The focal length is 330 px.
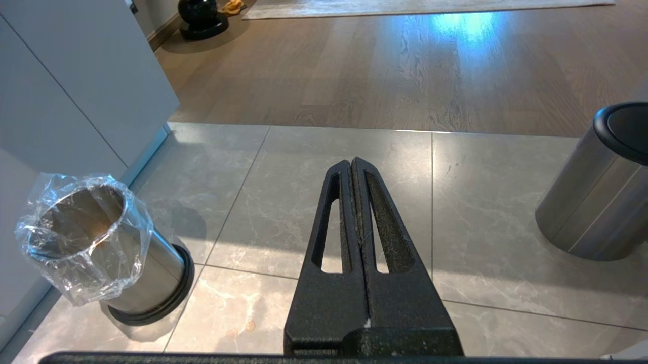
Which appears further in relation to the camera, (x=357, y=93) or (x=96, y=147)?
(x=357, y=93)

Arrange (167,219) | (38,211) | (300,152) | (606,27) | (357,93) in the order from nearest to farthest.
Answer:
1. (38,211)
2. (167,219)
3. (300,152)
4. (357,93)
5. (606,27)

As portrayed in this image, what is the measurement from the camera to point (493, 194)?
86.2 centimetres

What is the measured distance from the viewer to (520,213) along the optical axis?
815 mm

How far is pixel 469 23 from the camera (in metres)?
1.51

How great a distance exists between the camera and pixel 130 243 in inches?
24.42

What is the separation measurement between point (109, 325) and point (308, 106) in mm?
916

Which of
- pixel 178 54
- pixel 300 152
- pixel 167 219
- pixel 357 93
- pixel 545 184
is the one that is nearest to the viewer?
pixel 545 184

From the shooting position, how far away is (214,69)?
1.53 metres

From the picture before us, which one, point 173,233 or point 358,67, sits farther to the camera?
point 358,67

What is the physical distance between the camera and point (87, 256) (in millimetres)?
565

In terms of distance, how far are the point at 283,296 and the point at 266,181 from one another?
0.38 metres

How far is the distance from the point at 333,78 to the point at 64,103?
3.007ft

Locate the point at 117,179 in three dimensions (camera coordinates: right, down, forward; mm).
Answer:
(-603, -14, 936)

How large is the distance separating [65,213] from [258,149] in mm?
563

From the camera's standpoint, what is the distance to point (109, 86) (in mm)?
878

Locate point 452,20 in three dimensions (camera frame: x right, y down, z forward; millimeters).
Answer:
(637, -804, 1547)

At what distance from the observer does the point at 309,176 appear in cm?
99.1

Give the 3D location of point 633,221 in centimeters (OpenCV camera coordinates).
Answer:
(62.4, 7.4, 62.7)

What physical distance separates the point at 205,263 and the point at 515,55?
1393 mm

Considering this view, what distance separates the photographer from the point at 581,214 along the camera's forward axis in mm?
674

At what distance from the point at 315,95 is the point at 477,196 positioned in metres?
0.72

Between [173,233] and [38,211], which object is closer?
[38,211]
